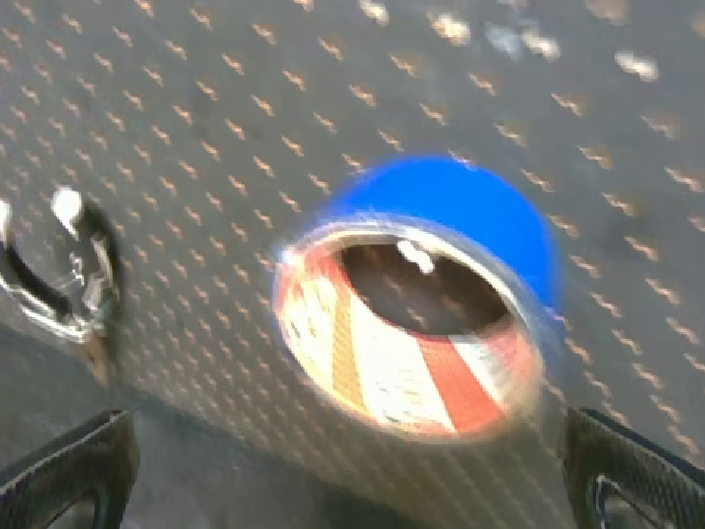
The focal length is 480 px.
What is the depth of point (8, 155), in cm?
26.2
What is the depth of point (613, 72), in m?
0.14
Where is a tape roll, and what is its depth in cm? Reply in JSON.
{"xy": [417, 206], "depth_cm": 13.8}
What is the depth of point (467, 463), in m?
0.26
